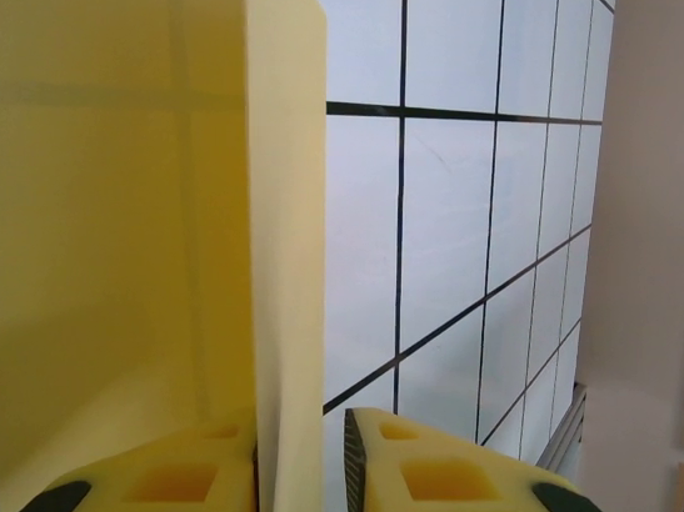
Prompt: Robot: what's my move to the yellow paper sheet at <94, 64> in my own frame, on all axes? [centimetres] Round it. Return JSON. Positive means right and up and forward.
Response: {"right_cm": -4, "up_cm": 6, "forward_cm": 3}

